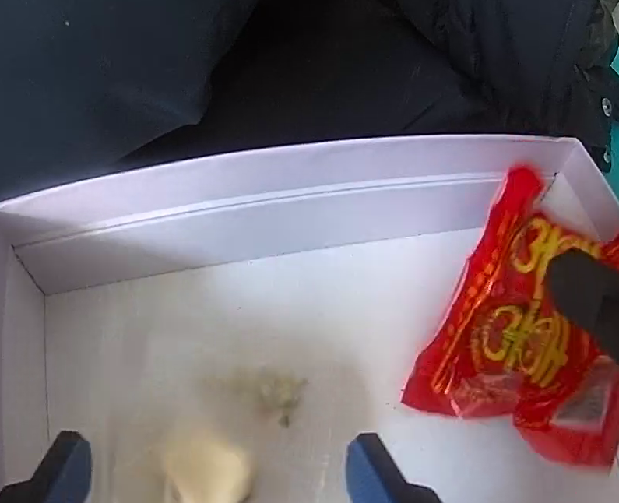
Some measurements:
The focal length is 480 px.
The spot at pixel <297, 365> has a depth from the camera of 6.7 inches.
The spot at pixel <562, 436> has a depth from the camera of 5.3 inches.
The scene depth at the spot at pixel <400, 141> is 6.0 inches.
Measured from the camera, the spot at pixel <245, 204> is 6.4 inches away.
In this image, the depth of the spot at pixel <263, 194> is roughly 6.4 inches.
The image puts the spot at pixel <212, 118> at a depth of 5.9 inches.
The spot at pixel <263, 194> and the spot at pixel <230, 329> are 2.0 inches apart.
